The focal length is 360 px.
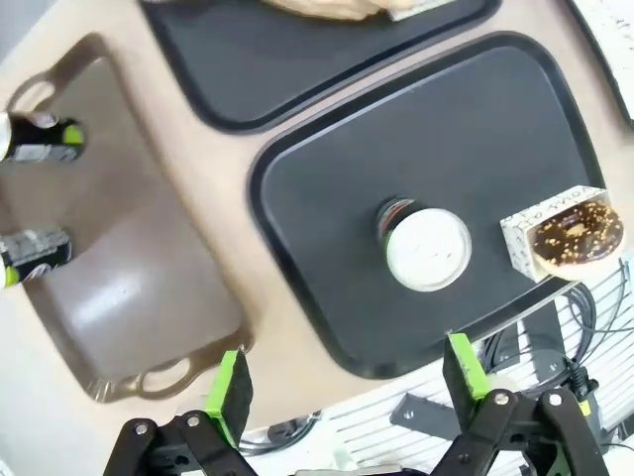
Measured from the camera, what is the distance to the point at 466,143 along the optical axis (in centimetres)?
30.6

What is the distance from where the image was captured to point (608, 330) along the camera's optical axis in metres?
0.48

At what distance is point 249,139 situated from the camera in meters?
0.32

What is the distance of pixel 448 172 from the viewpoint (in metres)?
0.31

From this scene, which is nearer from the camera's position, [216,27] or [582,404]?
[216,27]

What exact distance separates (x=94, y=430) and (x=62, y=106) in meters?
0.48

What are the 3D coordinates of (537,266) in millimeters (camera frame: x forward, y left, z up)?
(274, -194, -20)

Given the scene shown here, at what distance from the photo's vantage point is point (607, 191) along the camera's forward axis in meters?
0.26

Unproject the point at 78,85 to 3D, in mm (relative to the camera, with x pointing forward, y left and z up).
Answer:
(320, 273, 180)

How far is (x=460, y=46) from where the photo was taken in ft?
0.93

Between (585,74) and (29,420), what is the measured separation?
1018 millimetres

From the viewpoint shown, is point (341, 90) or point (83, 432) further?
point (83, 432)

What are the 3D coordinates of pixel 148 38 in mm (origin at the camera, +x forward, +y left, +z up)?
(306, 177, 215)

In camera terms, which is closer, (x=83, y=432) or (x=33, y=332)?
(x=33, y=332)

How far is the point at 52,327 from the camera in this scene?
379 mm

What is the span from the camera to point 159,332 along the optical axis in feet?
1.24

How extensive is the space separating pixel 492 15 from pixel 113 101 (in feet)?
1.32

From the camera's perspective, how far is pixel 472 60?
11.30 inches

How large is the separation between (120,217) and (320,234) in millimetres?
217

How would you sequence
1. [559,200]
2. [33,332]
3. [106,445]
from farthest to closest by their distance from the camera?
[106,445]
[33,332]
[559,200]

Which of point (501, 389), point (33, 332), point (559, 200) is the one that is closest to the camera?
point (501, 389)

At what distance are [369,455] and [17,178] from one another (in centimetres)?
71.3

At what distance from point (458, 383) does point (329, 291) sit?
237 mm
